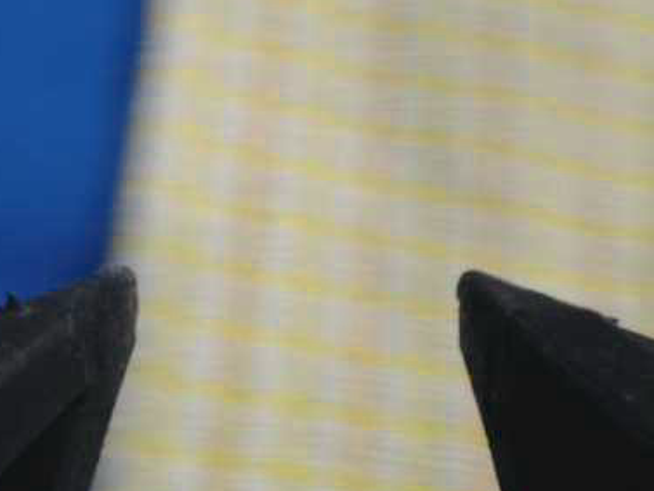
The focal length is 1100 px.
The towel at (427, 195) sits twenty-five centimetres from the camera.
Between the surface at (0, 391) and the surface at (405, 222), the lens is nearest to the surface at (0, 391).
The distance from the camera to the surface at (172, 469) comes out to twenty-two centimetres.
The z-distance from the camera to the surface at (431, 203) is twenty-five centimetres.
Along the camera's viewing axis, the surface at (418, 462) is twenty-three centimetres out.
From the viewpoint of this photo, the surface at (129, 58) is twenty-four centimetres away.
